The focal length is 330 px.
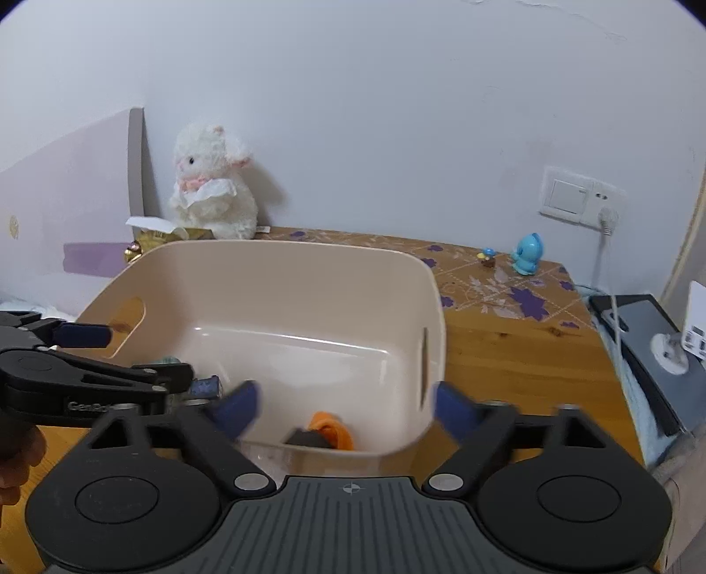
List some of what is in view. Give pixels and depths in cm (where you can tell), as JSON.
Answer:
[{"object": "black cube", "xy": [306, 437], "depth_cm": 23.1}, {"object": "white stand", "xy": [670, 360]}, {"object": "blue figurine", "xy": [527, 256], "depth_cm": 46.3}, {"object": "beige plastic bin", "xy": [282, 273], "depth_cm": 31.9}]

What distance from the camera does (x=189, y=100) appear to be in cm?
47.1

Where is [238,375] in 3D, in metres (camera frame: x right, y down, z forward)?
(-0.118, 0.068, 0.318)

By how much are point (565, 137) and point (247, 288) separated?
0.53 m

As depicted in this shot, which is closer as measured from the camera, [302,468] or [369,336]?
[302,468]

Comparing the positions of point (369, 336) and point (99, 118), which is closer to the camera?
point (369, 336)

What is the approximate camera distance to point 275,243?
303 millimetres

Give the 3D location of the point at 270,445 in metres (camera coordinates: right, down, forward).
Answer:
(-0.038, 0.063, 0.139)

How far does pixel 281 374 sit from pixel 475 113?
0.46m

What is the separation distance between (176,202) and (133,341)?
11.56 inches

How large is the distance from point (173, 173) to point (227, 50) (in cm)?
28.2

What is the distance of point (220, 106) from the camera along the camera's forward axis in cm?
47.6

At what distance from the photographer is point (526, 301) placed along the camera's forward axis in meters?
0.43

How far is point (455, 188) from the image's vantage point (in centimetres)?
50.1

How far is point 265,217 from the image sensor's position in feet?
1.98

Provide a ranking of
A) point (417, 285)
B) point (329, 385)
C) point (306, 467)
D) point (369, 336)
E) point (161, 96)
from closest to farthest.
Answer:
1. point (306, 467)
2. point (417, 285)
3. point (329, 385)
4. point (369, 336)
5. point (161, 96)

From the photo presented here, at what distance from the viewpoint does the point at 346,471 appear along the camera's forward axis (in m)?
0.15

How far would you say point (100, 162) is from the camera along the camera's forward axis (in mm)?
502
